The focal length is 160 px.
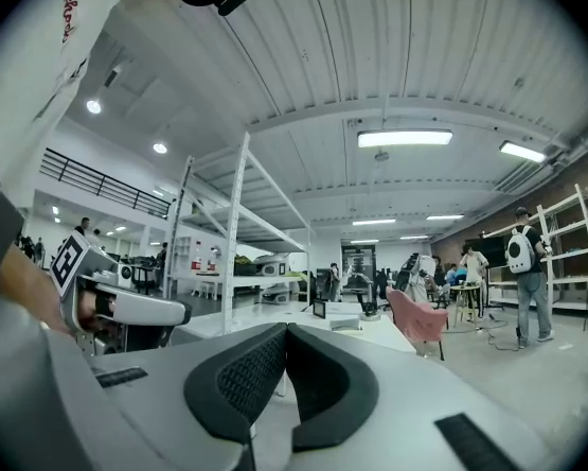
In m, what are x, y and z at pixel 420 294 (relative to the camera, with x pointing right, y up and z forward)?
(2.092, -0.951, 2.160)

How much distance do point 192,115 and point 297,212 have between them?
1908 mm

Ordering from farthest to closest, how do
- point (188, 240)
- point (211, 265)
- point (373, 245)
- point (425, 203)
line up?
point (373, 245), point (188, 240), point (425, 203), point (211, 265)

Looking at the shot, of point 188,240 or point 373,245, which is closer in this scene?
point 188,240

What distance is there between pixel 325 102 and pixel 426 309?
8.645 ft

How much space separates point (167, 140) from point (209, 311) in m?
3.253

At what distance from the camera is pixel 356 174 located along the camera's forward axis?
2877mm

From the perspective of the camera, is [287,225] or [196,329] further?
[287,225]

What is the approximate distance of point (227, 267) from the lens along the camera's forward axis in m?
0.757

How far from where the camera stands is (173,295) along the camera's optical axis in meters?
3.722

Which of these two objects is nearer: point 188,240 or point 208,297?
point 208,297

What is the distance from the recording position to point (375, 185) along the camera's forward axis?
309.5cm

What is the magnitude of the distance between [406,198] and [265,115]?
12.264 ft

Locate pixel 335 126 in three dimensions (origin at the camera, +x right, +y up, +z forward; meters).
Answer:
(0.549, 1.438, 1.869)

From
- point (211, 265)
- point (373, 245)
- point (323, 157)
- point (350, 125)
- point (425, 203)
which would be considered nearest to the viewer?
point (211, 265)

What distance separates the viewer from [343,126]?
185.2cm

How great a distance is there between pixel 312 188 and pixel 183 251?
14.664ft

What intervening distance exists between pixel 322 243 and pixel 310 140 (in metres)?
3.989

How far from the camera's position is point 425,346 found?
4.480 ft

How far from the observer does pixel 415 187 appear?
110.79 inches

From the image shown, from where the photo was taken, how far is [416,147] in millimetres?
1987

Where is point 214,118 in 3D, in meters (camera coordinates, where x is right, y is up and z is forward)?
(-1.010, 1.523, 1.680)

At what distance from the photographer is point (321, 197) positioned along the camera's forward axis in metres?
3.409
